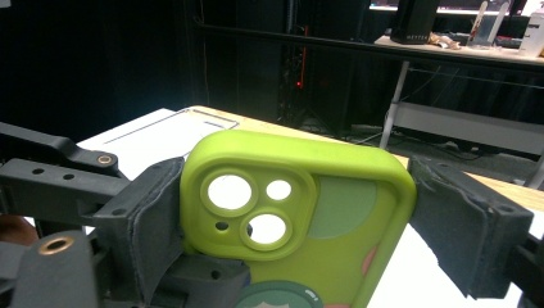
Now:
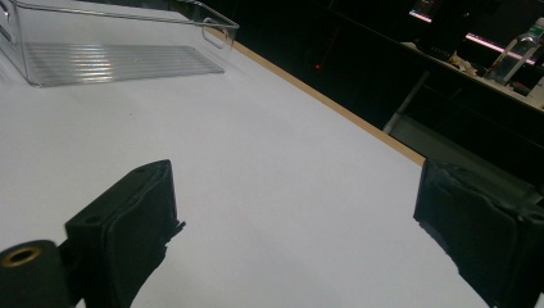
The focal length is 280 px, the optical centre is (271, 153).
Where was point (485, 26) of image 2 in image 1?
out of view
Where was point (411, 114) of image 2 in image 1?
[406, 98]
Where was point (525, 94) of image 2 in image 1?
[516, 47]
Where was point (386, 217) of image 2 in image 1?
hidden
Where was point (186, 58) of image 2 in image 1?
hidden
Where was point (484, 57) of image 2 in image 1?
[461, 24]
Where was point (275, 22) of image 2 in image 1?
[246, 60]
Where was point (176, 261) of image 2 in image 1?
out of view
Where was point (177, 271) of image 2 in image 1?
out of view
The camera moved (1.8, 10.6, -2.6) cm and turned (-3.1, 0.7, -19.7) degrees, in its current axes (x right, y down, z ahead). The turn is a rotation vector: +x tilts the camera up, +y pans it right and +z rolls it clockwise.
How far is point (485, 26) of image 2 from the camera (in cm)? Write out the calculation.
In image 1: out of view, so can't triangulate
Estimated depth ≈ 128.0 cm
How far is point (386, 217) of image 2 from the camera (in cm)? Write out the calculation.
In image 1: hidden, so can't triangulate
Estimated depth ≈ 29.0 cm
